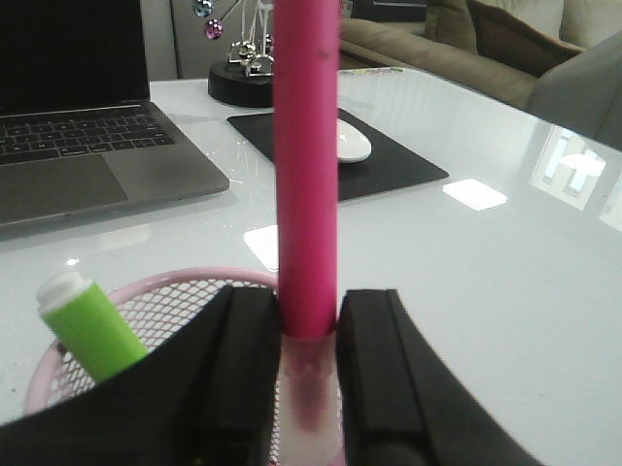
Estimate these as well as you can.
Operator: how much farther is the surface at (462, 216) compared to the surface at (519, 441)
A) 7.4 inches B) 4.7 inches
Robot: A)
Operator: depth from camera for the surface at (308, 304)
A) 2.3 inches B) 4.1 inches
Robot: B)
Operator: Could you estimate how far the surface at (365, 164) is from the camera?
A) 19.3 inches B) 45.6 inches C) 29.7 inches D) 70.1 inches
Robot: A)
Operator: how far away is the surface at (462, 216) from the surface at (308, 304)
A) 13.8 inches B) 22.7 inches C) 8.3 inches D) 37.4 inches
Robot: A)
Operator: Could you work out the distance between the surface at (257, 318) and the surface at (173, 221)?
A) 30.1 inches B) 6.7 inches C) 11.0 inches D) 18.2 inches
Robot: C)
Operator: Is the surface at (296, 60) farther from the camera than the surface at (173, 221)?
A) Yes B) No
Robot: B)
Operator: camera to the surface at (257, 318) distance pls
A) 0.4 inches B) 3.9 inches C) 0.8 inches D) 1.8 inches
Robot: B)
